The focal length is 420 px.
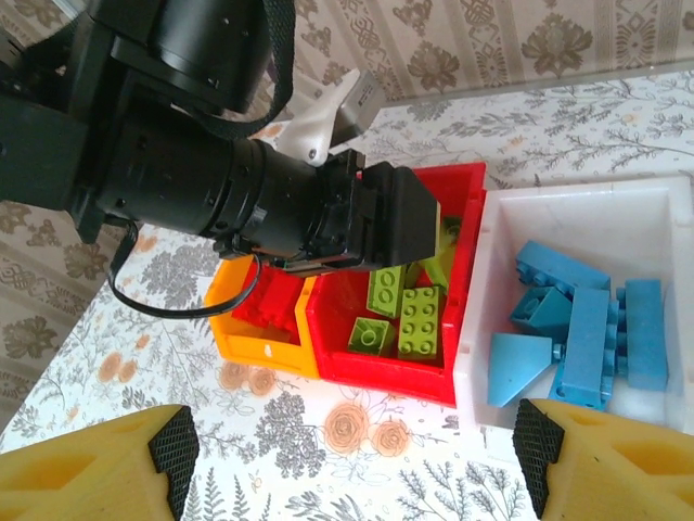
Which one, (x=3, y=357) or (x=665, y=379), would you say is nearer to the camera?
(x=665, y=379)

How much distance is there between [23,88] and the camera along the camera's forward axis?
5.50 inches

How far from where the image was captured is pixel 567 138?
403mm

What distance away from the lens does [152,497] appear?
0.075 m

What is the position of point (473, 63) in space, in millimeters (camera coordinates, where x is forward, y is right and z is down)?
(501, 147, -234)

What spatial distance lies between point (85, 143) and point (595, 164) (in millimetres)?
387

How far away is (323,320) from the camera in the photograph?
1.120 feet

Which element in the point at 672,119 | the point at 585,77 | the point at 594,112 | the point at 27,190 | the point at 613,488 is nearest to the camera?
the point at 613,488

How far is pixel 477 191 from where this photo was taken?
31.9 centimetres

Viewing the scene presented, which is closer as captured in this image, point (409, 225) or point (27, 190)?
point (27, 190)

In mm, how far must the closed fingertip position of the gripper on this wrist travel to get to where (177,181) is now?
137

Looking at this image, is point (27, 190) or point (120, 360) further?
point (120, 360)

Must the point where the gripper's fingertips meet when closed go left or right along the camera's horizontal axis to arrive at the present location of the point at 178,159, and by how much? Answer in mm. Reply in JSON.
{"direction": "left", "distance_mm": 75}

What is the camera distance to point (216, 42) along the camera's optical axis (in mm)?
159

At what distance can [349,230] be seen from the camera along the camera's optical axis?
0.707 feet

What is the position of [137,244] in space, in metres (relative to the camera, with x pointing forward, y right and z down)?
(0.682, -0.345, -0.025)

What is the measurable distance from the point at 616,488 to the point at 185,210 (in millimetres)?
184

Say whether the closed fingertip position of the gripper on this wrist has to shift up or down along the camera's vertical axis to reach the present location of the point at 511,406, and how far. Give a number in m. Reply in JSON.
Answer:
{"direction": "down", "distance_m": 0.061}

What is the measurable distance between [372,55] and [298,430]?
1.500ft

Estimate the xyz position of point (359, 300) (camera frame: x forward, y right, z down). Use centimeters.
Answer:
(38.5, 0.8, 3.6)

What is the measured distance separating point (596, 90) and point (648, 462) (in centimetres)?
44.6

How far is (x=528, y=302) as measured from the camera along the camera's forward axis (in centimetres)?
31.5

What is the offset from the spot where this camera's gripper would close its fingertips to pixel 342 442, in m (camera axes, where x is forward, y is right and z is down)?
(0.251, -0.008, 0.113)

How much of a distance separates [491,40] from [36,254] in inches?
27.66

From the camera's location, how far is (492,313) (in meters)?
0.285

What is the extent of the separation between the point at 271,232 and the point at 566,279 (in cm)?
20.8

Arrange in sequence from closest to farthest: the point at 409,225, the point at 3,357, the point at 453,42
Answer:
the point at 409,225 → the point at 453,42 → the point at 3,357
